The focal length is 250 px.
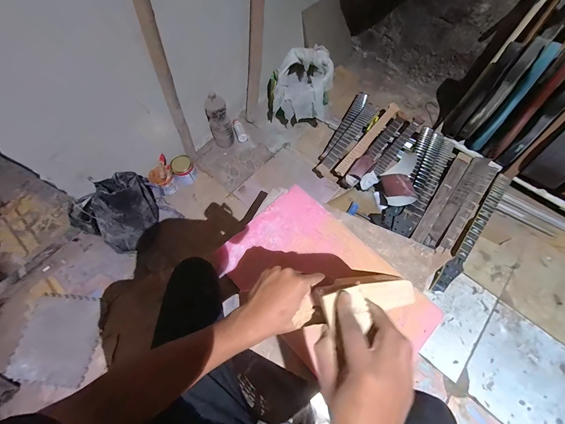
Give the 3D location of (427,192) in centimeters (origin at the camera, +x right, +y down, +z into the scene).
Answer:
(66.5, -8.7, 116.0)

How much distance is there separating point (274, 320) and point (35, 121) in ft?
2.936

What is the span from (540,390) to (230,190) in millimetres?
1446

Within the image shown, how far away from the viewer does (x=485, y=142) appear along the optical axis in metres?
1.197

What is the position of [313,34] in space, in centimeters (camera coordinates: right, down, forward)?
(16.9, -96.7, 137.9)

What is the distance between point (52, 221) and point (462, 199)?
1892 mm

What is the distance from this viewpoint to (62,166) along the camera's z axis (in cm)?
90.7

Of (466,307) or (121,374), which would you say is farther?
(466,307)

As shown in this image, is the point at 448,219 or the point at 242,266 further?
the point at 448,219

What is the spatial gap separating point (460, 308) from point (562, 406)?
40.7cm

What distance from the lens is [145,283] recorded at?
3.574ft

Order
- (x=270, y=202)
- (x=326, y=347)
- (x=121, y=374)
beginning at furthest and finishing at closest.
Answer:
(x=270, y=202) > (x=121, y=374) > (x=326, y=347)

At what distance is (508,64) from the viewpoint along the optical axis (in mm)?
1003

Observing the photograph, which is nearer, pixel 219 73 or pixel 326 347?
pixel 326 347

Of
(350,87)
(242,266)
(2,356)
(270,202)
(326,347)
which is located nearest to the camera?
(326,347)

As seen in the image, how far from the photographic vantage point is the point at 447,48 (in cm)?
138.6

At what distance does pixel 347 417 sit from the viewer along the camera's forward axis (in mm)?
243

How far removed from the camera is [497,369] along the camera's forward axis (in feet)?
3.042

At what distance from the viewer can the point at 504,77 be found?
102.4 cm

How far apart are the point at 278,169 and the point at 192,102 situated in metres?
0.522

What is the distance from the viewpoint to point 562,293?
3.400 ft

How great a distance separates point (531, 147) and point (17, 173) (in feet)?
7.751

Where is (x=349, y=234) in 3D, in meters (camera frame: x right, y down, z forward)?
(0.196, 0.066, 0.735)
